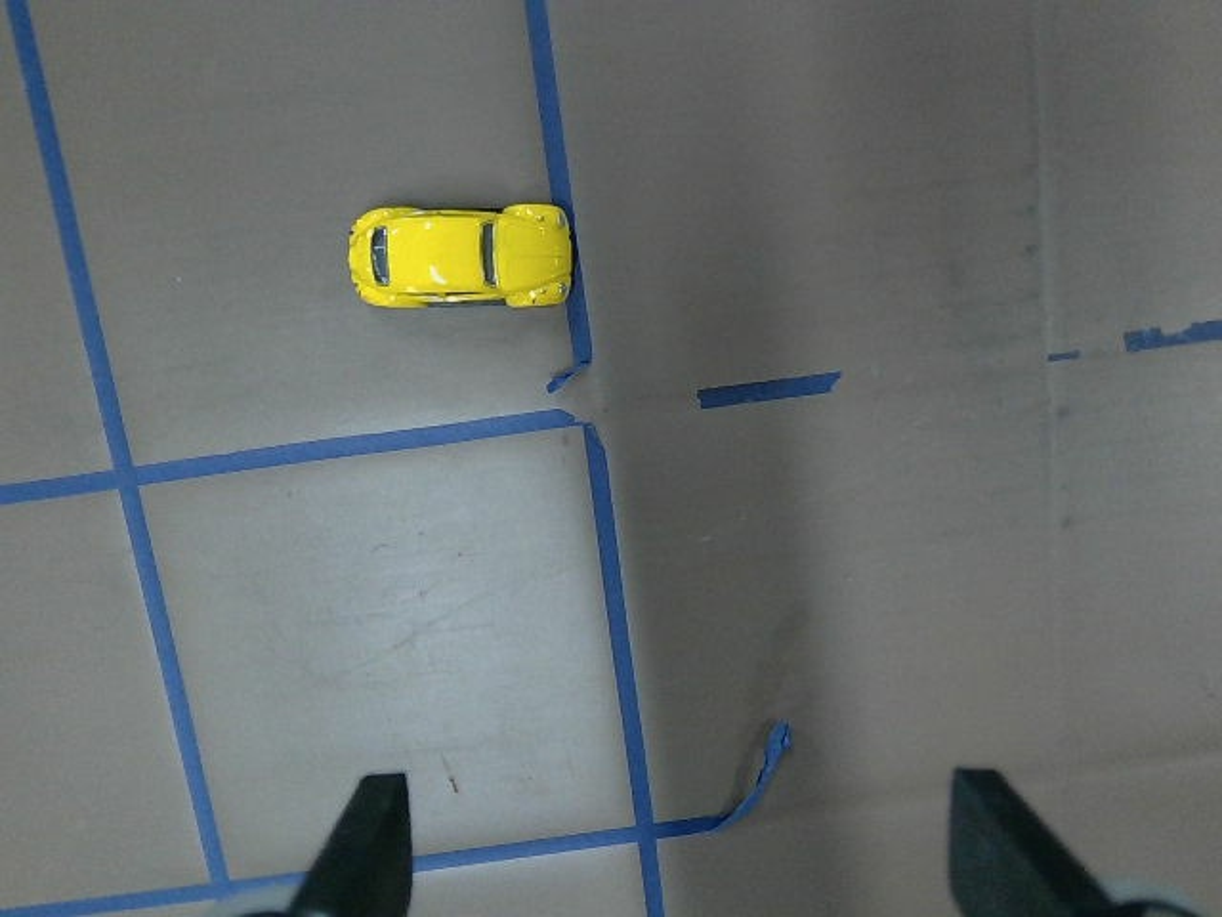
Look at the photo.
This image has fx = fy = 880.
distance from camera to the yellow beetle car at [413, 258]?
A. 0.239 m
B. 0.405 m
B
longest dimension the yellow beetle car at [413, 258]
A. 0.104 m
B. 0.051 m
A
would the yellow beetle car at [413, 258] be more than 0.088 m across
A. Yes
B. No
B
